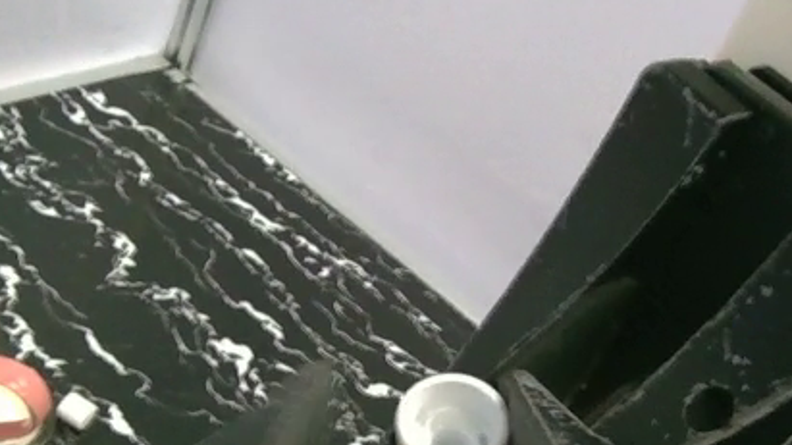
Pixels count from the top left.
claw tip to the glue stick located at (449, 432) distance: 1.8 centimetres.
